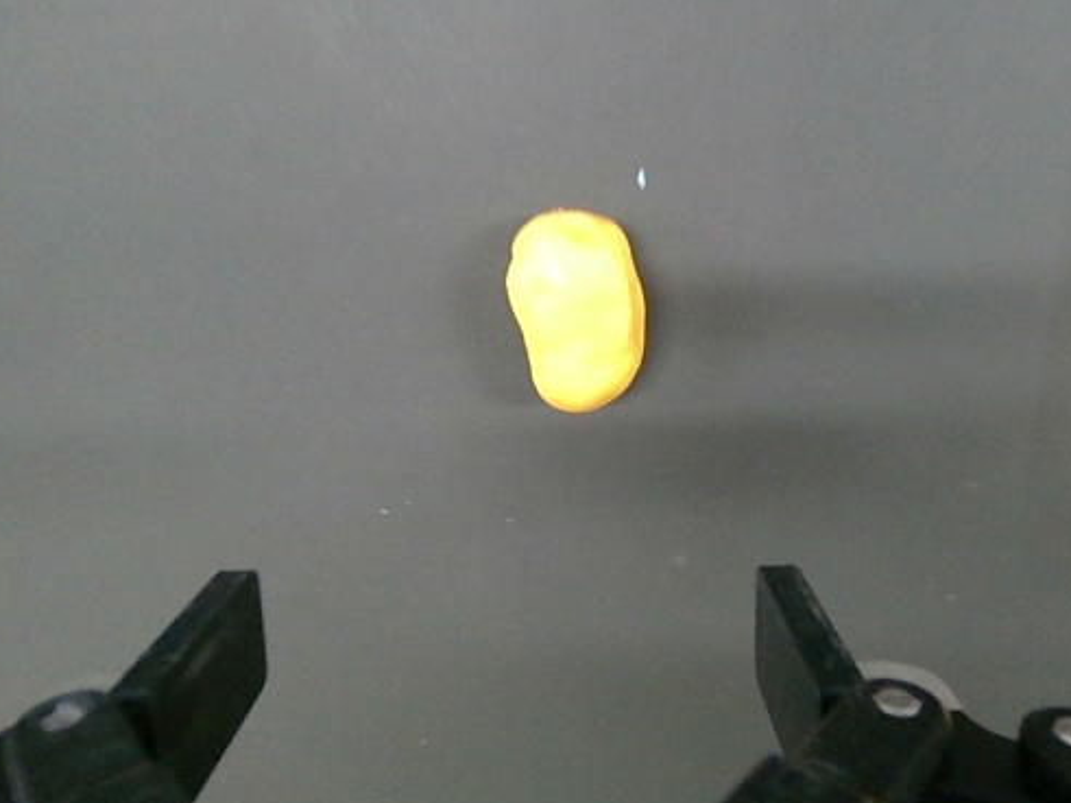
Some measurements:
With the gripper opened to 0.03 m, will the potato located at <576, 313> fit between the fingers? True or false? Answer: false
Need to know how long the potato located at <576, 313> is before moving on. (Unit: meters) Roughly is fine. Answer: 0.09 m
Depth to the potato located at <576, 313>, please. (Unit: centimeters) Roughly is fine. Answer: 38 cm
